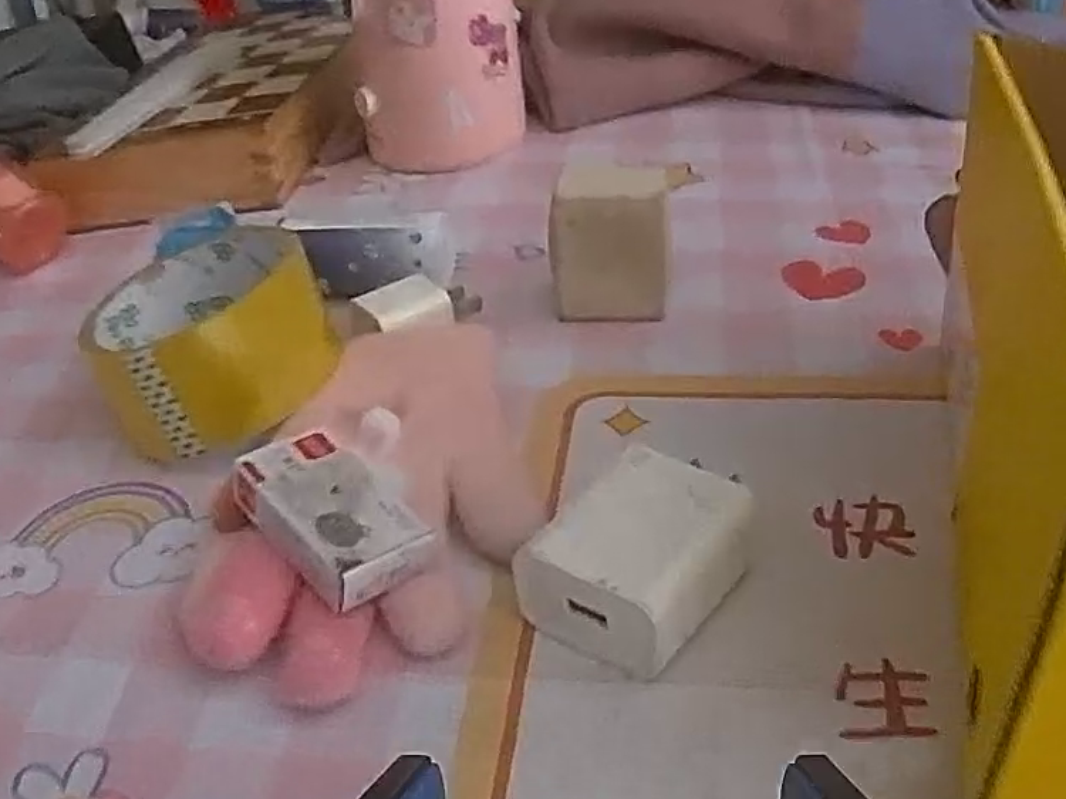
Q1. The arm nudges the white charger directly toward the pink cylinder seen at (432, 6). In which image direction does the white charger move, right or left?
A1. Left.

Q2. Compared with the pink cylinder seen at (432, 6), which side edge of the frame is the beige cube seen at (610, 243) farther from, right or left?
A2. Left.

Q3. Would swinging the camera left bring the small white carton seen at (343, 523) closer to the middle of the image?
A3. Yes.

